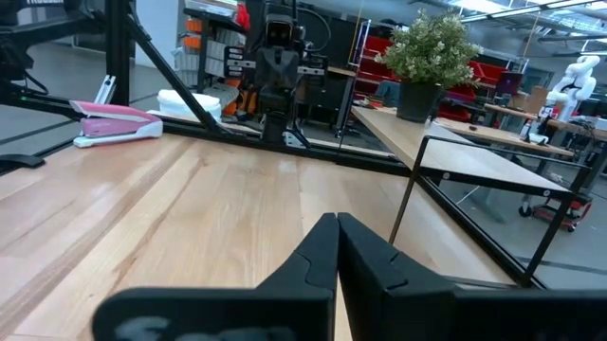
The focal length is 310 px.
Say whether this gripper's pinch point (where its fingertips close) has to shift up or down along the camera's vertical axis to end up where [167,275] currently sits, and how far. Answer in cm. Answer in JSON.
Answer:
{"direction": "down", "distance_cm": 8.7}

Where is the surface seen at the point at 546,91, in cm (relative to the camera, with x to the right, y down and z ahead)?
(235.1, -78.5, 296.8)

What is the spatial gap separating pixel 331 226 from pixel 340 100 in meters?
3.841

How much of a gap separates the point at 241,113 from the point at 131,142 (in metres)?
3.082

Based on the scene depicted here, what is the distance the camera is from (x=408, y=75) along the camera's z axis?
0.584m

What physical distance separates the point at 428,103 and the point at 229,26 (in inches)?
90.57

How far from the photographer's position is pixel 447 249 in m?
0.475

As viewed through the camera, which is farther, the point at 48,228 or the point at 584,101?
the point at 584,101

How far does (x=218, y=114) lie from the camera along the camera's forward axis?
7.313ft

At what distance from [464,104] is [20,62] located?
3.775 metres

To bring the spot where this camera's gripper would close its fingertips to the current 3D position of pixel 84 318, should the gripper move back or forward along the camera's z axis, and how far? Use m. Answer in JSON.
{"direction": "forward", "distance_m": 0.141}

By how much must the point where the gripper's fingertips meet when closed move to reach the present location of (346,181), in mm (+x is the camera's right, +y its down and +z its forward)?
(78, 2, 550)

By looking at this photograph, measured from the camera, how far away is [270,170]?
0.624 meters

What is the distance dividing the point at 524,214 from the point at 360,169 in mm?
2885

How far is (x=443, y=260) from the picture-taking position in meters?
0.444

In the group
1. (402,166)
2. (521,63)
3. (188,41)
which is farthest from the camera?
(521,63)

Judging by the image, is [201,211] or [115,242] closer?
[115,242]

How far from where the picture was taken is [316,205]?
52.5 cm

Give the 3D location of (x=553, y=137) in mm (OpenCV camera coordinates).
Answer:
(2231, -306, 2741)

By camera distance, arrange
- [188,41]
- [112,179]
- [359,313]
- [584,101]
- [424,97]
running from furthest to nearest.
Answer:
[584,101]
[188,41]
[424,97]
[112,179]
[359,313]

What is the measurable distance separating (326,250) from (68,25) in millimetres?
858

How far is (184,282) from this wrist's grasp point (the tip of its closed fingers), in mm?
257

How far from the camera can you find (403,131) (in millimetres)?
529

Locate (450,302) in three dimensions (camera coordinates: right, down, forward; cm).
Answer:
(1.7, 1.6, 3.7)

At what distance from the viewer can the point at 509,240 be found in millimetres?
2305

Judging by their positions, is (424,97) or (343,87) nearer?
(424,97)

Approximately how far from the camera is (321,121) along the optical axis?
393.7cm
